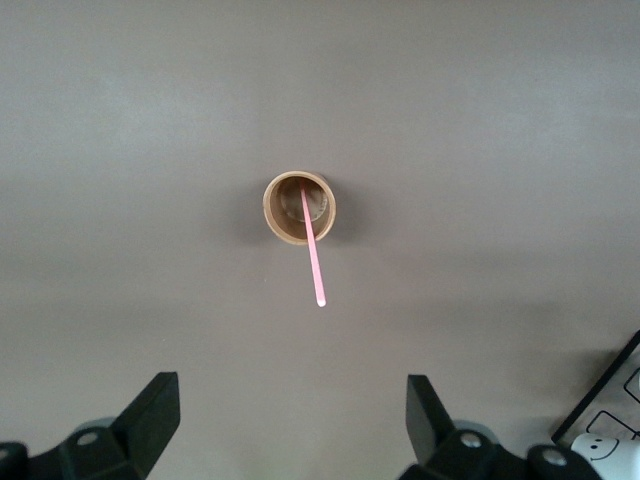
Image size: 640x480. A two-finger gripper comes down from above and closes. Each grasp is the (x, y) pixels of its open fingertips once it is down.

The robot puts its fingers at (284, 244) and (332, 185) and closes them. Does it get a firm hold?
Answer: Yes

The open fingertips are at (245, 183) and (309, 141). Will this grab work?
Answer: No

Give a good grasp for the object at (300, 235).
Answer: [[261, 208], [338, 214]]

